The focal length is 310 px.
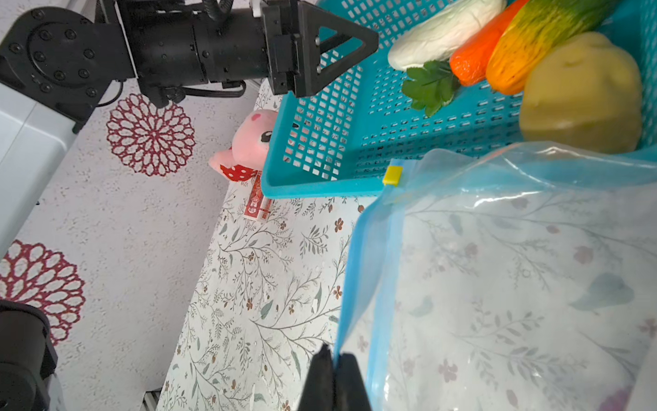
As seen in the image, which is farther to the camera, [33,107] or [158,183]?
[158,183]

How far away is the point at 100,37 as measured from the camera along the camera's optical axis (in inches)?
8.49

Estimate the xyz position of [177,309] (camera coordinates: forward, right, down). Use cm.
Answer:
(72.9, -34.3, 22.1)

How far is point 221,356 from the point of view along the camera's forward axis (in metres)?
0.517

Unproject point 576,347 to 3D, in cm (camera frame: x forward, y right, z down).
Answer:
(20.3, 16.2, 8.7)

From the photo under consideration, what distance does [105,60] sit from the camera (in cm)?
22.1

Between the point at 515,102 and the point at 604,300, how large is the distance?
165 mm

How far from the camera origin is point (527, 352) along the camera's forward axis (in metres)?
0.221

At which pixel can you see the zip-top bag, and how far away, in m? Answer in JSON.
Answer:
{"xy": [520, 310], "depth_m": 0.230}

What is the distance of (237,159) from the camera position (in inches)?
20.40

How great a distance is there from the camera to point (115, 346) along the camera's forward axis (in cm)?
65.7

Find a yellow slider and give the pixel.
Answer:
(392,176)

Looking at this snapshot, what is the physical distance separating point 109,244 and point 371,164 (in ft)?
1.860

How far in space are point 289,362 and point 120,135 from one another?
0.551m

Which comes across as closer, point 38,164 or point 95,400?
point 38,164

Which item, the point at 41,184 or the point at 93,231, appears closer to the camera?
the point at 41,184

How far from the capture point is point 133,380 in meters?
0.680

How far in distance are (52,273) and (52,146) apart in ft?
1.649

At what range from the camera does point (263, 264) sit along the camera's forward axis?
50.8 centimetres
